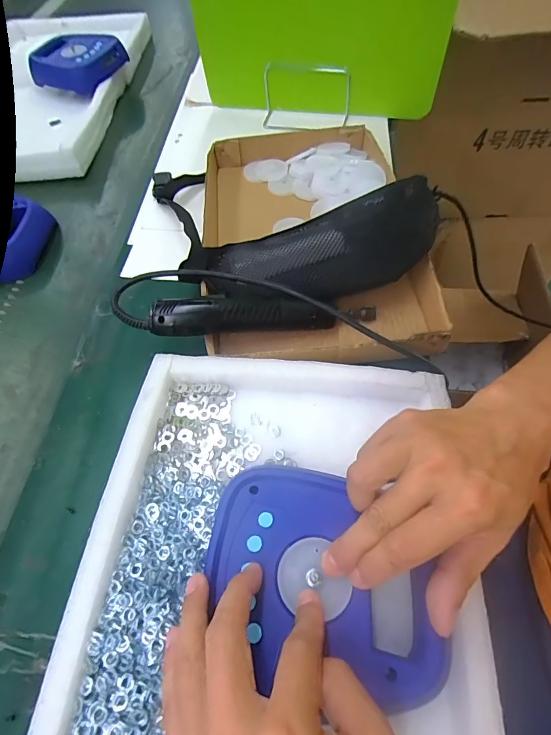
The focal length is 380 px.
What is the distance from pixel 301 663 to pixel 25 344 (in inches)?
18.13

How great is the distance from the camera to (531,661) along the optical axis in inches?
15.93

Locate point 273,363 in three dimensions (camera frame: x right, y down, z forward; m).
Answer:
(-0.002, -0.004, 0.375)

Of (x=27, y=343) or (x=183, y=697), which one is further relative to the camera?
(x=27, y=343)

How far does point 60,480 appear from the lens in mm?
373

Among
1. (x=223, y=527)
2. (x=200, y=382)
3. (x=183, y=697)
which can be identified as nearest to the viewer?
(x=183, y=697)

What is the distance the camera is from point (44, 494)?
36.6 centimetres

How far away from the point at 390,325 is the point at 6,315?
0.49 m

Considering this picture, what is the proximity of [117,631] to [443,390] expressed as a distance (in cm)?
33.0

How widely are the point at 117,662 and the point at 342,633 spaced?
0.16 metres

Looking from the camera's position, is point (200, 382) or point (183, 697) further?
point (200, 382)

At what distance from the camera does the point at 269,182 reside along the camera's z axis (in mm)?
591

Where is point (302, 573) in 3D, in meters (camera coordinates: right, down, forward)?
(0.020, 0.148, 0.273)

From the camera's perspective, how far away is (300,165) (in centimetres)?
58.2

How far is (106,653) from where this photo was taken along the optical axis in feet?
0.88

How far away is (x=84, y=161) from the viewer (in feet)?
2.10

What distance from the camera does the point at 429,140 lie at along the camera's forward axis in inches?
33.67

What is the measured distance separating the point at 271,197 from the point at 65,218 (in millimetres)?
330

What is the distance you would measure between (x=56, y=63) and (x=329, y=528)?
96.0 cm

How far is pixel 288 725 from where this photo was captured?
168 mm

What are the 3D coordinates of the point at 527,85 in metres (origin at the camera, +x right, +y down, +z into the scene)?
(0.489, -0.548, 0.738)

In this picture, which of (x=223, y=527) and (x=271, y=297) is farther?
(x=271, y=297)

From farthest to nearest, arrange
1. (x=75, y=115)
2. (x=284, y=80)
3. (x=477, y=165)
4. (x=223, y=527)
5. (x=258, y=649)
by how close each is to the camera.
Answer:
(x=477, y=165)
(x=75, y=115)
(x=284, y=80)
(x=223, y=527)
(x=258, y=649)
